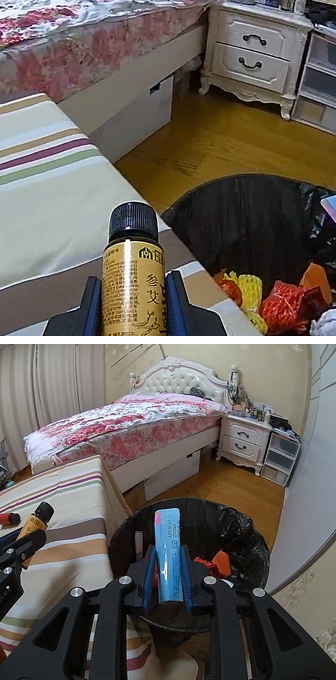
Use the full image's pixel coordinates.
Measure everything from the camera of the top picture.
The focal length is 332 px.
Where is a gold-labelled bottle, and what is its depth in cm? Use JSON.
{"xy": [133, 316], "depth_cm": 10.0}
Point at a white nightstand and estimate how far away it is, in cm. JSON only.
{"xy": [258, 52], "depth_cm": 148.6}
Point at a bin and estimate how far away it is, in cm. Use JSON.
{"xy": [242, 214], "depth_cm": 36.7}
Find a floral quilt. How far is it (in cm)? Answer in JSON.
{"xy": [30, 24], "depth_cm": 68.8}
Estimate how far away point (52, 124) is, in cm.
31.2
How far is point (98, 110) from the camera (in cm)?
101.5
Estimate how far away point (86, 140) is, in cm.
29.1
